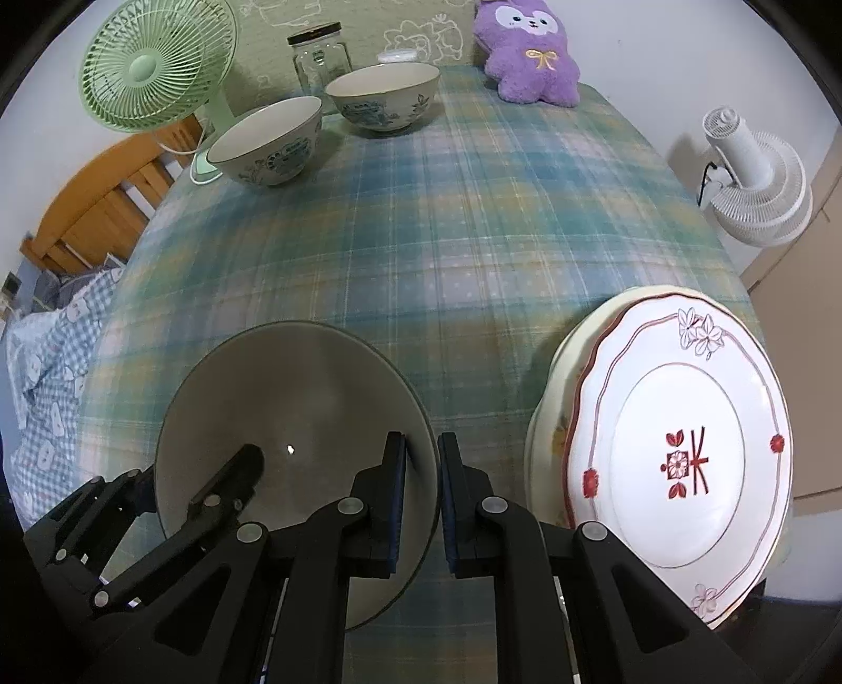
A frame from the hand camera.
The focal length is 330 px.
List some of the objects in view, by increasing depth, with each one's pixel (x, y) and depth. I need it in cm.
1. white plate: [549, 423], 12.7 cm
2. white plate: [321, 404], 14.0 cm
3. white floral bowl: [273, 144], 20.7 cm
4. white floral bowl: [390, 97], 22.7 cm

